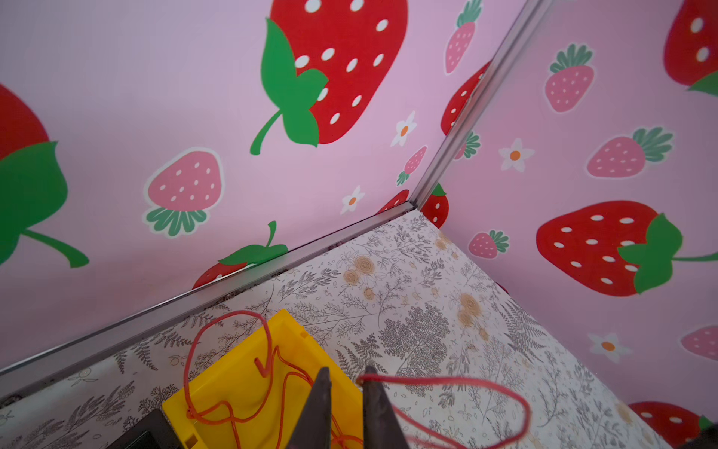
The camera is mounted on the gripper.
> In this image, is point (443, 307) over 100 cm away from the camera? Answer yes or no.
No
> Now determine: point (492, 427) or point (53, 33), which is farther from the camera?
Point (492, 427)
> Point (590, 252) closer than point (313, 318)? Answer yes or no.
No
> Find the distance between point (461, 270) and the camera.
Approximately 54.3 cm
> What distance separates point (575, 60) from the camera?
Approximately 42.2 cm
